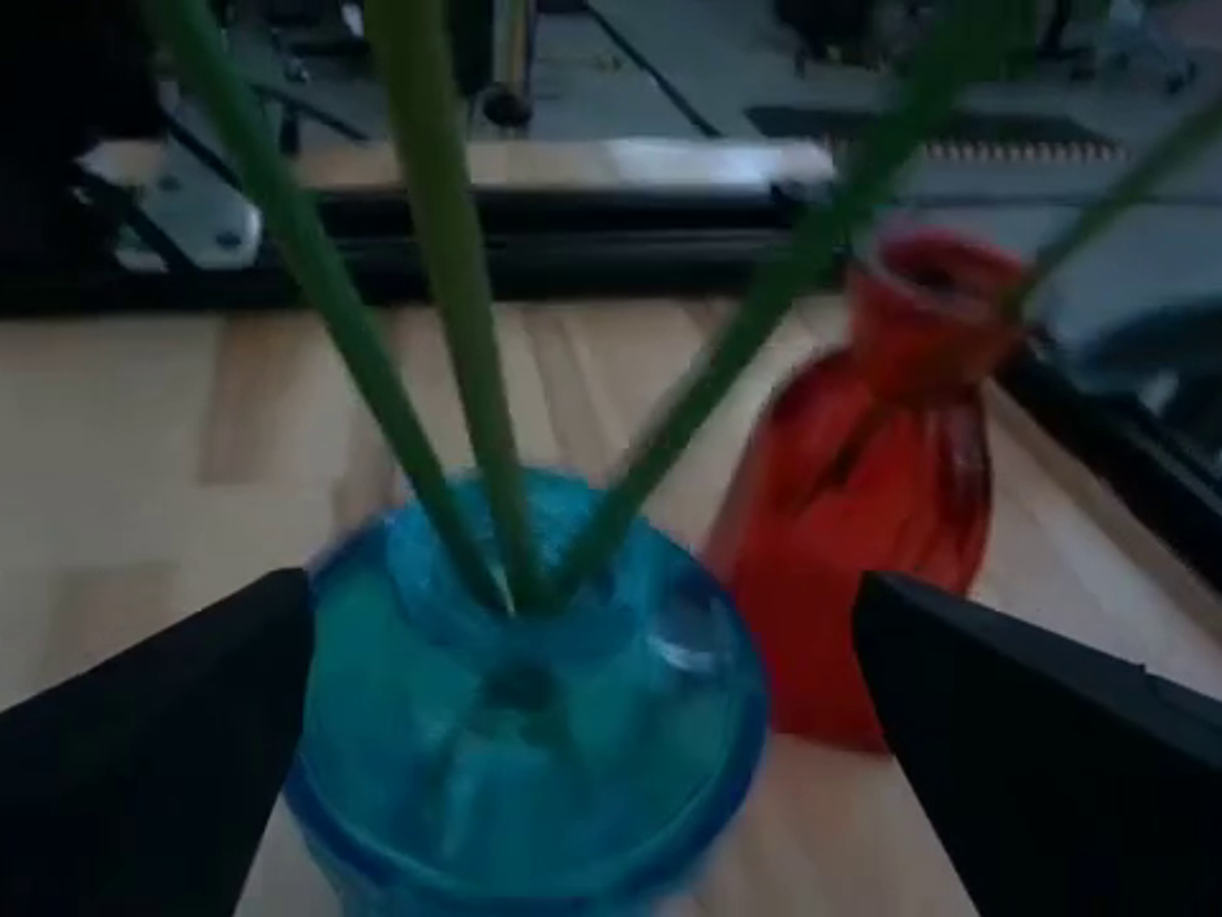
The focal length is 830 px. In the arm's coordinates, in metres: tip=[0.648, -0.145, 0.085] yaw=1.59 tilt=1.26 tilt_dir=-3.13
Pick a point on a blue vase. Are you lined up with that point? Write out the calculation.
Blue vase: at (533, 747)
Going straight down, the gripper lands at: (595, 602)
Error right in the picture ≈ -0.008 m
Error up in the picture ≈ -0.016 m
Picture right, in the arm's axes = (cos(yaw), sin(yaw)) = (cos(1.59), sin(1.59)) = (-0.019, 1.000)
Picture up, in the arm's axes = (-sin(yaw), cos(yaw)) = (-1.000, -0.019)
Move = error right · picture right + error up · picture up = -0.008 · (-0.019, 1.000) + (-0.016) · (-1.000, -0.019) = (0.016, -0.008) m
Goal = tip + move = (0.648, -0.145) + (0.016, -0.008) = (0.664, -0.153) m
Distance to move = √(0.016² + (-0.008)²) = 0.018 m
Lined up (within 0.02 m)? 0.018 < 0.02, so yes
